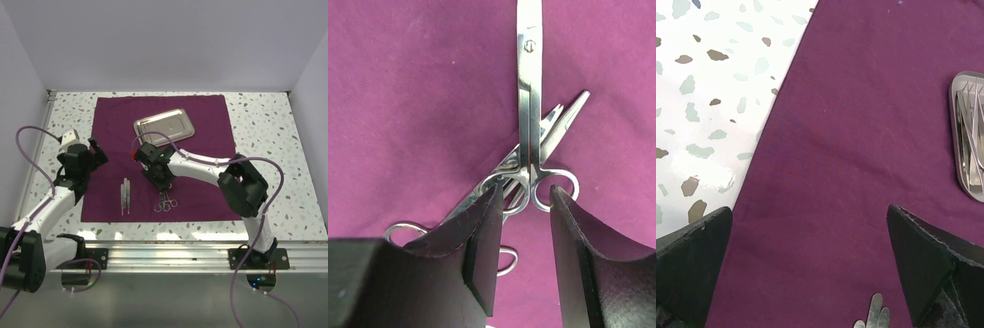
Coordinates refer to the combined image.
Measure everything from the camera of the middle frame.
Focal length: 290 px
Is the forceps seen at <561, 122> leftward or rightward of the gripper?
Right
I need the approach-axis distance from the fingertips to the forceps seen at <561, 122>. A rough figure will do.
Approximately 0.02 meters
